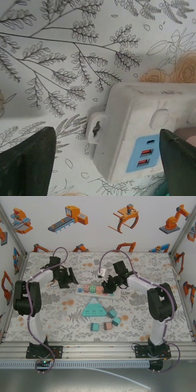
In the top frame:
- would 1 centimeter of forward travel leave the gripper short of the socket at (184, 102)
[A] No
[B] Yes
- [B]
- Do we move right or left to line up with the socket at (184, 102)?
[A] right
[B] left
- [A]
